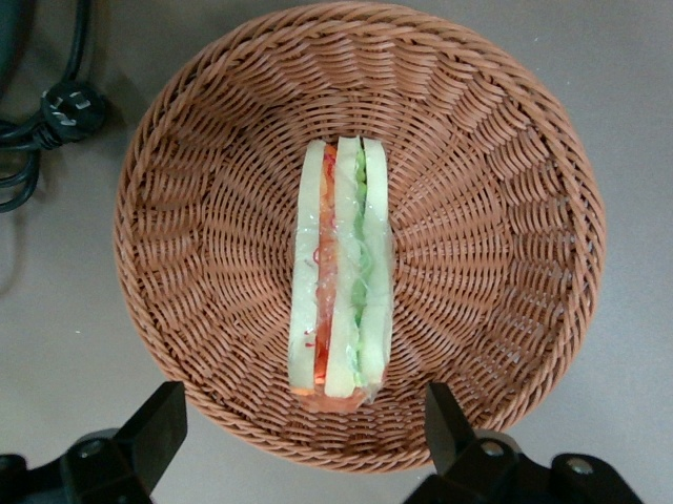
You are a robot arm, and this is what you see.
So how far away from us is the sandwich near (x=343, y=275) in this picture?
roughly 20.2 centimetres
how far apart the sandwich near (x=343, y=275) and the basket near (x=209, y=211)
roughly 13.2 centimetres
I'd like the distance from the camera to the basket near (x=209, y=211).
roughly 28.7 centimetres
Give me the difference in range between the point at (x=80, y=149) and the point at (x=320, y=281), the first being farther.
roughly 10.0 centimetres
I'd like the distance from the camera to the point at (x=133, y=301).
roughly 26.8 centimetres
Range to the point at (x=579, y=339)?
roughly 23.7 centimetres
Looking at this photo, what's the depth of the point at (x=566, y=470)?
roughly 9.4 centimetres
